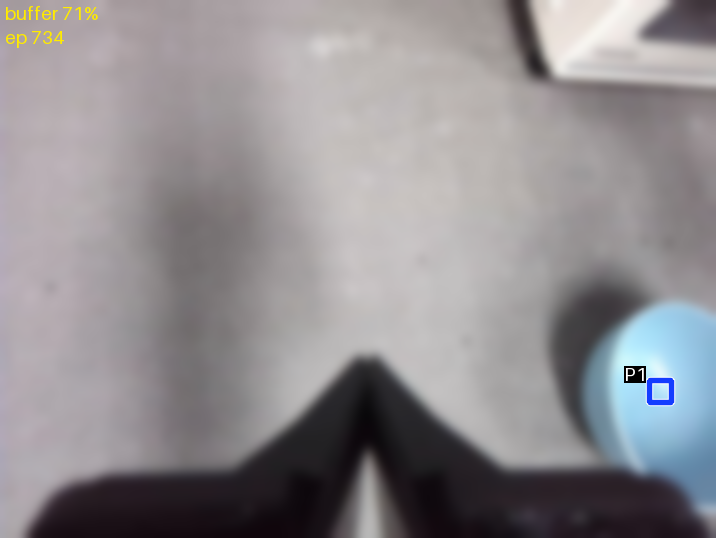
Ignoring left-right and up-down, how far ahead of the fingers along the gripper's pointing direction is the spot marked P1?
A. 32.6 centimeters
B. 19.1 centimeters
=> B.
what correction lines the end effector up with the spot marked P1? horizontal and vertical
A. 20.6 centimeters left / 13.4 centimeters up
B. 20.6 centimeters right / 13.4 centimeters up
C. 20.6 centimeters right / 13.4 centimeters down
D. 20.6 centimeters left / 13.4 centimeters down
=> C.
